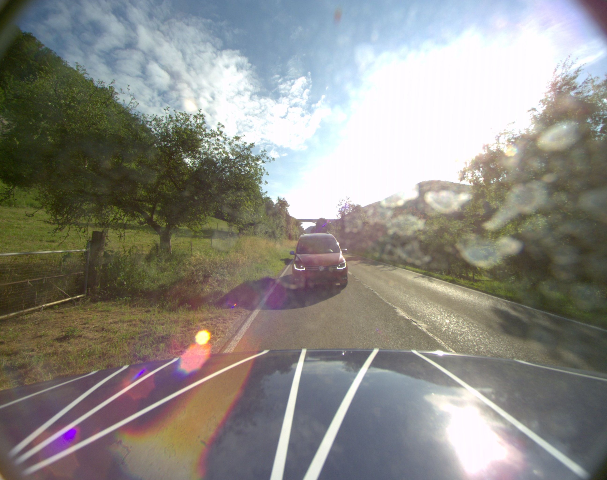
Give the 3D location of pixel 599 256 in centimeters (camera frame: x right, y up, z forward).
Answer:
(932, -43, 673)

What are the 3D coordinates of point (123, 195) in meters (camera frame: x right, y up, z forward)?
(-7.12, 1.85, 8.39)

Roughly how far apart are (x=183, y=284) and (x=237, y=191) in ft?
15.4

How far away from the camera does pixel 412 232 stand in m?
15.9

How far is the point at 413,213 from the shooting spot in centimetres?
2013

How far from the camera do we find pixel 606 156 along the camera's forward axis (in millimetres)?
5758

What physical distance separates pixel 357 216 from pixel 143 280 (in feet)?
175

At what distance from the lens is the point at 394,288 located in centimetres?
691

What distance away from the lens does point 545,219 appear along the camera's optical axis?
9.48 metres

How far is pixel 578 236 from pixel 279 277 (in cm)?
1225

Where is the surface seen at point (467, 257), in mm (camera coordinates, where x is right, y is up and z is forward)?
(9719, -919, 12763)

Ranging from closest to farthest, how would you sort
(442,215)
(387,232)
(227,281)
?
(227,281)
(442,215)
(387,232)

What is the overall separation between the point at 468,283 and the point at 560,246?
189 inches

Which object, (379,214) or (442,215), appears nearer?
(442,215)

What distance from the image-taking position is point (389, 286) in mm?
7268

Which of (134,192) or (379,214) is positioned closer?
(134,192)

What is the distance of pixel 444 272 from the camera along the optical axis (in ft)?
48.0

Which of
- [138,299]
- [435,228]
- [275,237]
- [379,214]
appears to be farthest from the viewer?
[275,237]

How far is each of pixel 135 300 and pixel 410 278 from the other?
31.3 feet

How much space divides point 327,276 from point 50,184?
982 centimetres

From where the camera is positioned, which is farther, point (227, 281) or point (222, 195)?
point (222, 195)

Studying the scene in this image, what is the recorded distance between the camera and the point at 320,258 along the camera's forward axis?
709 cm

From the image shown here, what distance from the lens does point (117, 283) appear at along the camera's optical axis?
565 centimetres
